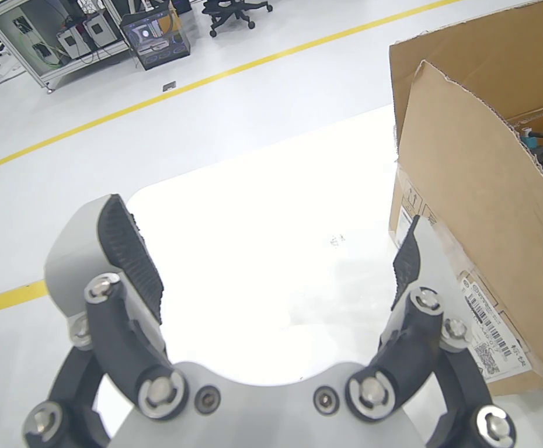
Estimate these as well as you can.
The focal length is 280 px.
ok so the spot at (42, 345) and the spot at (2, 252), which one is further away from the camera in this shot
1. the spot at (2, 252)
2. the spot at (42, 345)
1
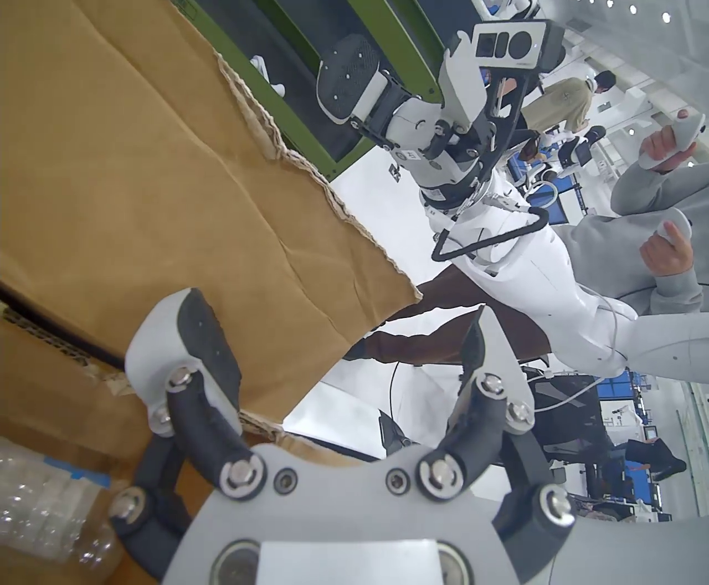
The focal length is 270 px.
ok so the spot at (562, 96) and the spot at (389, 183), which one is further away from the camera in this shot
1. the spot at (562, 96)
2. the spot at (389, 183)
1
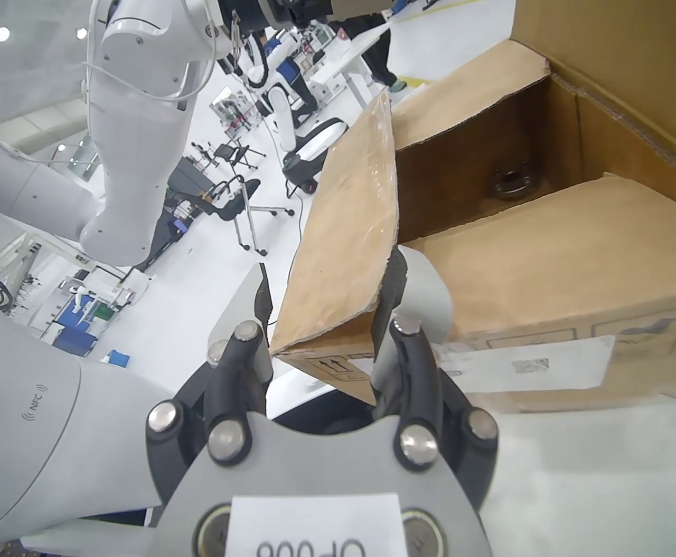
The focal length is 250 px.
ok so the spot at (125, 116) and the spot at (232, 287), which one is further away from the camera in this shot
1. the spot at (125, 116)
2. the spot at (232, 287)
2
